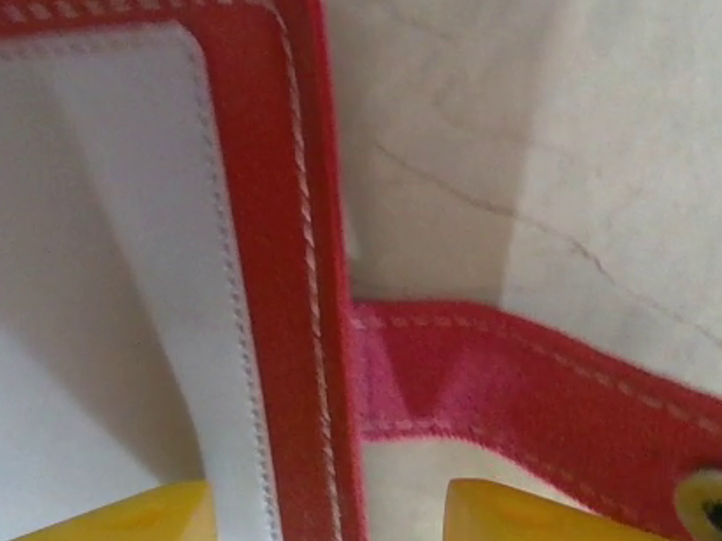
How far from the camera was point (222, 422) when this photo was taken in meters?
0.095

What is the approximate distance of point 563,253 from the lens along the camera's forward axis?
86 mm

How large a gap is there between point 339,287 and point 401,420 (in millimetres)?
22

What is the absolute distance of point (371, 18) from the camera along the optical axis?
75 millimetres

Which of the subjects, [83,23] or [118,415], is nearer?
[83,23]

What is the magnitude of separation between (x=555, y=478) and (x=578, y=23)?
5.6 cm

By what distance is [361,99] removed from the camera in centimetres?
7.9

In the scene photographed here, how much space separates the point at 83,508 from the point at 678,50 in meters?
0.100

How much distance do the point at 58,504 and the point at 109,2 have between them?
7.3 centimetres

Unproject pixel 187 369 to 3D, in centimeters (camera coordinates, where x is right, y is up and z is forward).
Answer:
(-2.4, -1.3, 9.2)

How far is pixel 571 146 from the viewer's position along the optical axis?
0.081 meters

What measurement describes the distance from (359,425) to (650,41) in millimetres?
58

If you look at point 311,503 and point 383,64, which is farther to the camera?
point 311,503

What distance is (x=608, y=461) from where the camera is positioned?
0.088 meters

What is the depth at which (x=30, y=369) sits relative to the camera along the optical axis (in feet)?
0.304

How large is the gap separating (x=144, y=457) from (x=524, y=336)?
56 millimetres

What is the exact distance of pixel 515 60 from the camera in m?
0.077

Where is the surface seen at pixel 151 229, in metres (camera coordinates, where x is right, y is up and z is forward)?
(-0.026, 0.005, 0.084)

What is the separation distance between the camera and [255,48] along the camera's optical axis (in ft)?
0.245

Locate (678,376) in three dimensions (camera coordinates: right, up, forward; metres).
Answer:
(0.041, -0.014, 0.093)
